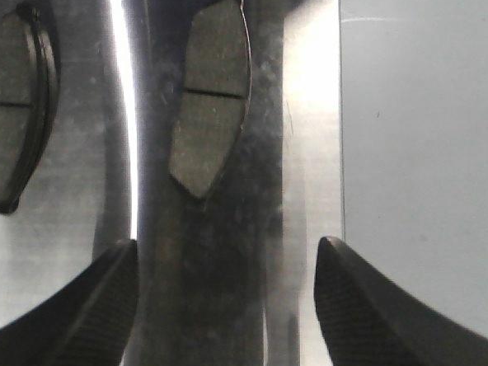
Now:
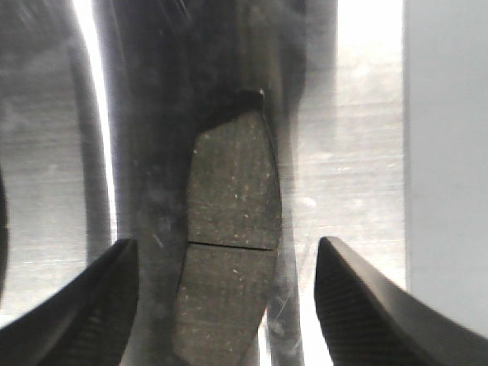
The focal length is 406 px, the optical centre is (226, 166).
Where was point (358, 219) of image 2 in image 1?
[306, 81]
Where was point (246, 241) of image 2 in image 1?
[223, 88]
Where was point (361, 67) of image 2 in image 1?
out of view
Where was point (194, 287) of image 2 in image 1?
[185, 121]
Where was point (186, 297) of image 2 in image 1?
[179, 128]
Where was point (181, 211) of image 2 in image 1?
[181, 76]
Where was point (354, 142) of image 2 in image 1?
[303, 25]
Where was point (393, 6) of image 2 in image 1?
out of view
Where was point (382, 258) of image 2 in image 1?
[323, 111]
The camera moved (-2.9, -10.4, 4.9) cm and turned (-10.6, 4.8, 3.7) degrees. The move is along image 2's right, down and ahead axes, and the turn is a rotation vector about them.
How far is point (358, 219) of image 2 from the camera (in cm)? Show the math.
Same point in image 1: (306, 81)
Lens distortion: small
Without the rotation = (306, 81) rotated by (10.6, -4.8, -3.7) degrees = (266, -4)
Parallax in y = -4 - 219 = -223 px
Pixels from centre = -4 - 166 = -170 px
Depth = (focal length * move down - pixels from centre * move ahead) / parallax = (406 * (-10.4) - (-170) * 4.9) / (-223) = (-4222.4 - (-833)) / (-223) = -3389.4 / (-223) = 15.2 cm
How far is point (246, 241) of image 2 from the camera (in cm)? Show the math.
Same point in image 1: (223, 88)
Lens distortion: small
Without the rotation = (223, 88) rotated by (10.6, -4.8, -3.7) degrees = (180, 7)
Parallax in y = 7 - 241 = -234 px
Pixels from centre = 7 - 166 = -159 px
Depth = (focal length * move down - pixels from centre * move ahead) / parallax = (406 * (-10.4) - (-159) * 4.9) / (-234) = (-4222.4 - (-779.1)) / (-234) = -3443.3 / (-234) = 14.7 cm
